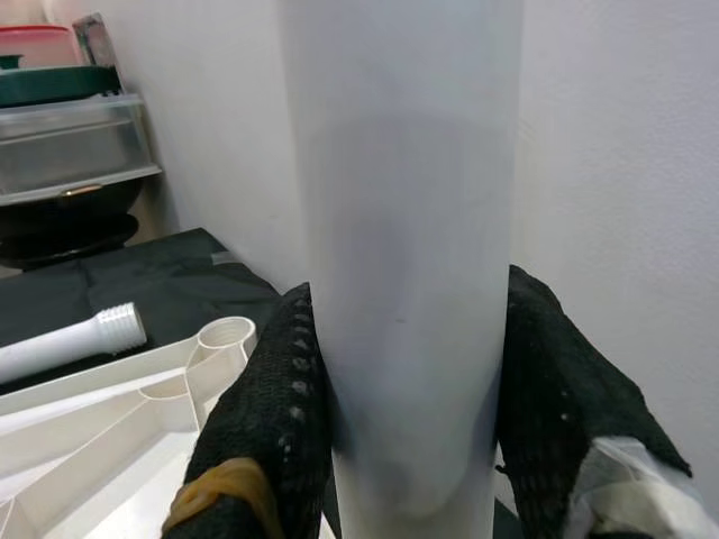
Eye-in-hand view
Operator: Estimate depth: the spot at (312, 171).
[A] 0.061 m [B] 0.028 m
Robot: [A] 0.061 m
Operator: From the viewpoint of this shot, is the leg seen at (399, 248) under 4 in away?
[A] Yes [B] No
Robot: [A] Yes
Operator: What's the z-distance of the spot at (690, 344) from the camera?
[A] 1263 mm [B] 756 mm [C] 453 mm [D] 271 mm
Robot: [D] 271 mm
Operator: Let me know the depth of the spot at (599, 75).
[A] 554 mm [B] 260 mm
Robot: [B] 260 mm
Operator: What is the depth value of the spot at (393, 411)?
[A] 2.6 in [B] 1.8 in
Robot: [A] 2.6 in
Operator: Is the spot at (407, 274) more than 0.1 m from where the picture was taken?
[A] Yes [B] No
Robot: [B] No
